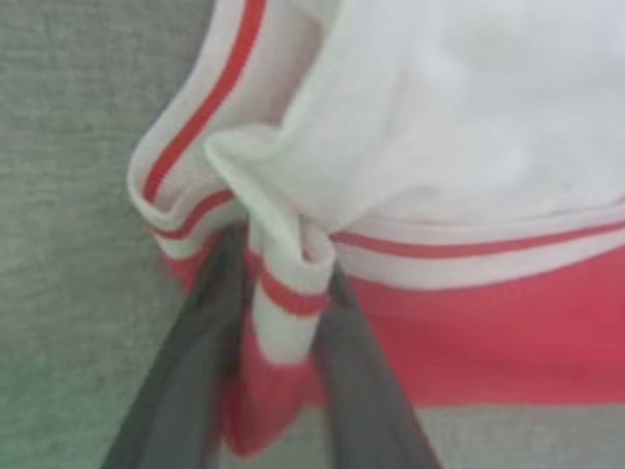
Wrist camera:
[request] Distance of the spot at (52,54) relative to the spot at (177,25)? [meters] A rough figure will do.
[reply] 0.02 m
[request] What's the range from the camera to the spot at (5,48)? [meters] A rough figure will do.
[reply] 0.07 m
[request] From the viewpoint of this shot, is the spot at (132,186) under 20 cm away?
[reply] Yep
